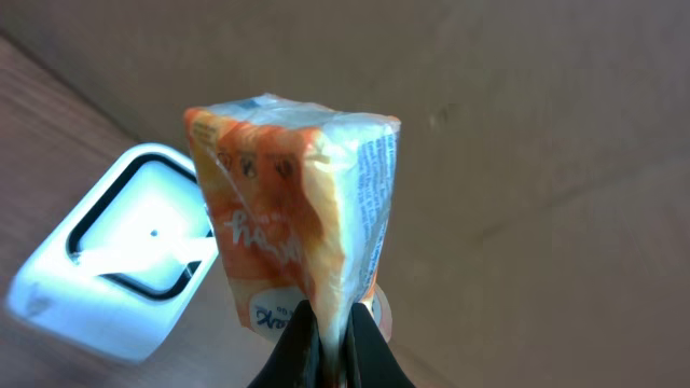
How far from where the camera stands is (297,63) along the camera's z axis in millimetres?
240

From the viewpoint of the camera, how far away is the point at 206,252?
0.783 ft

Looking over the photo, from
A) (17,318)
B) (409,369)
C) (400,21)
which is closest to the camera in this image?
(400,21)

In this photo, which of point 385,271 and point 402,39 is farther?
point 385,271

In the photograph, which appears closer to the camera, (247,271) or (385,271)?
(247,271)

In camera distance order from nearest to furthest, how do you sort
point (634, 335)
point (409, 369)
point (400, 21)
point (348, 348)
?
point (348, 348), point (400, 21), point (634, 335), point (409, 369)

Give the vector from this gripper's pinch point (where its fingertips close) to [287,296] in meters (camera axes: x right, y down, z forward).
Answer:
(-0.016, -0.004, 0.009)

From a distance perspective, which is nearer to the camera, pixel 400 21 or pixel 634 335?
pixel 400 21

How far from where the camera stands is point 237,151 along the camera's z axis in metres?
0.084

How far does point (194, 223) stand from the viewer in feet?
0.785

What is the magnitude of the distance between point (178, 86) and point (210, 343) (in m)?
0.213

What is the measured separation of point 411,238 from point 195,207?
17.3cm

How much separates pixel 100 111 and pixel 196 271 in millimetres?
197

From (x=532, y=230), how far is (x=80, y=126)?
37.9cm

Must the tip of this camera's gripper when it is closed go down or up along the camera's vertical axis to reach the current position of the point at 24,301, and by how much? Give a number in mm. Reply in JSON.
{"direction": "down", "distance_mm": 30}

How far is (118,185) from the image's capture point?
0.732 feet

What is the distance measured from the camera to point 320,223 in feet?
0.247

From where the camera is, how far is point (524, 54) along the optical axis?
18.9 centimetres

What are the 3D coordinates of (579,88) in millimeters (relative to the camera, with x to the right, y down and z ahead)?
(130, -56, 189)

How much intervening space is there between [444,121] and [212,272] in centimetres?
23.1

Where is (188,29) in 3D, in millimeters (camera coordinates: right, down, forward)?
(-113, -120, 256)

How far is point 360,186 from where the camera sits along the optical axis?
7.9 centimetres

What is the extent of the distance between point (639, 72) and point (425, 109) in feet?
0.360

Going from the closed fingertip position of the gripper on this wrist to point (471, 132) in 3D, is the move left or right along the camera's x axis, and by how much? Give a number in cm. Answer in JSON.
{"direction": "right", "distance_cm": 8.4}

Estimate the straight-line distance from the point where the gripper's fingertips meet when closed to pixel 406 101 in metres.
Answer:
0.169

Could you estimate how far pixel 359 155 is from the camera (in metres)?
0.077

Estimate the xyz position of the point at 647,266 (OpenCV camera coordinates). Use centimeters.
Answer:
(21.0, 5.1, 23.8)
